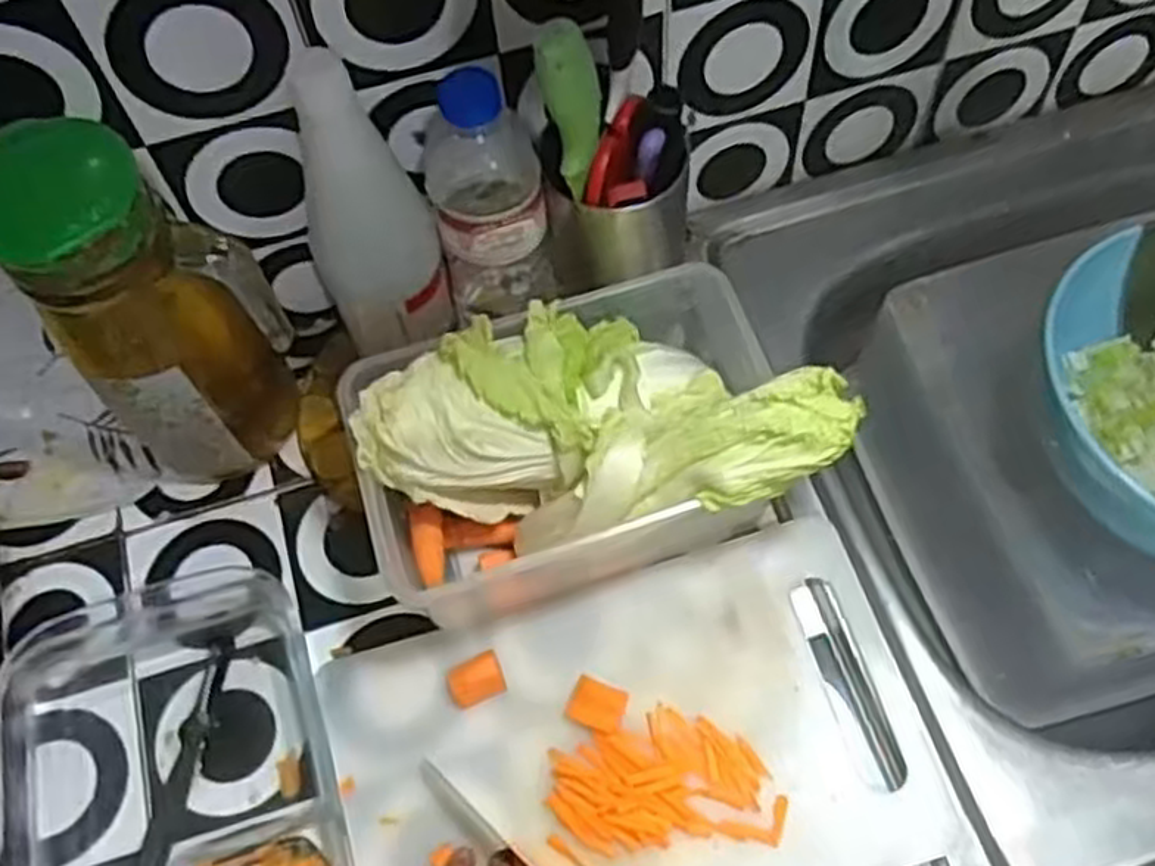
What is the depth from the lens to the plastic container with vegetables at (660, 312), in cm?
58.2
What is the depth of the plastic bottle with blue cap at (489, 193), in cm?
58.9
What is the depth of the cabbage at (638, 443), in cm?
56.6
